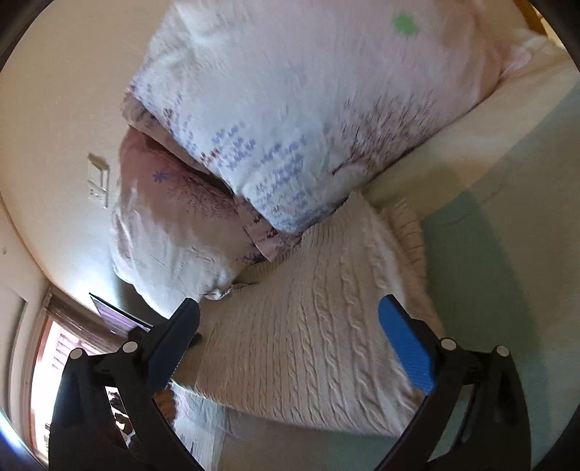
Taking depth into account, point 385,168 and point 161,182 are 309 mm apart.
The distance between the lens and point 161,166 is 282 mm.
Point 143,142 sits 269 mm from the camera.
